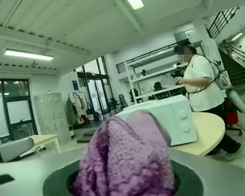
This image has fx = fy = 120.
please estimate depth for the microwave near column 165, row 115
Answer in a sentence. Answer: The z-distance from the camera to the microwave near column 165, row 115 is 0.64 m.
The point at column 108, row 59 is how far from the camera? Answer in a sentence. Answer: The estimated depth of the point at column 108, row 59 from the camera is 6.90 m.
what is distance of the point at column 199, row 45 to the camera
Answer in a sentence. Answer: The photo places the point at column 199, row 45 at a depth of 2.52 m.
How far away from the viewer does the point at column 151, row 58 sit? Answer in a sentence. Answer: The depth of the point at column 151, row 58 is 2.84 m.
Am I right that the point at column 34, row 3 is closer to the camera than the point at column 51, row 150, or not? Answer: yes
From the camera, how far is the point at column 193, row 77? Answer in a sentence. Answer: The distance from the camera to the point at column 193, row 77 comes out to 1.19 m.
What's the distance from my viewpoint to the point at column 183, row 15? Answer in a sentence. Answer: The distance from the camera to the point at column 183, row 15 comes out to 2.54 m.
